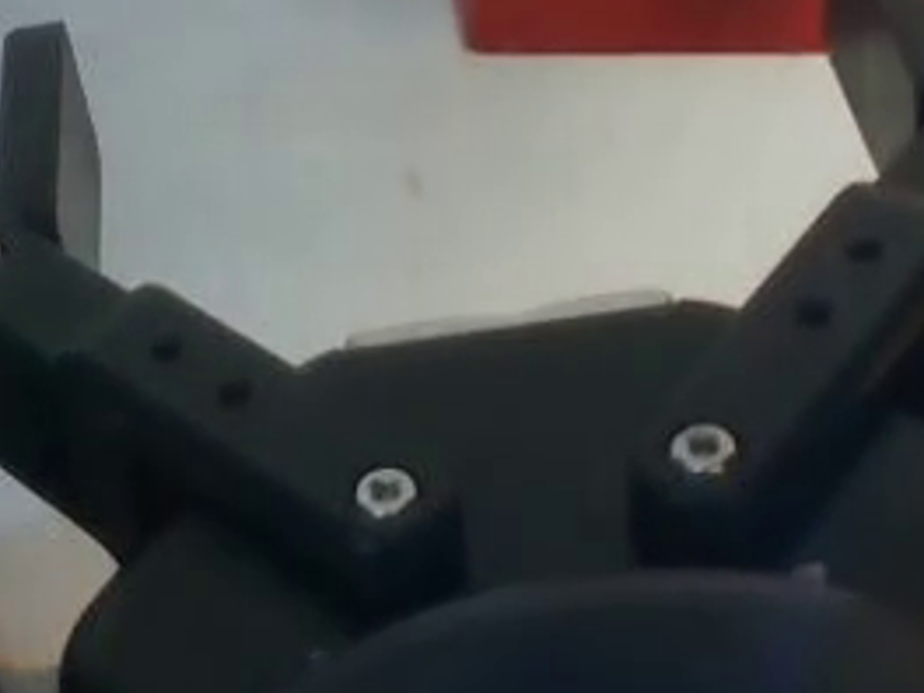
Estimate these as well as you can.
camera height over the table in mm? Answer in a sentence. It's 273 millimetres up.
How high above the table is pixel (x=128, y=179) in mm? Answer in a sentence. Its height is 0 millimetres.
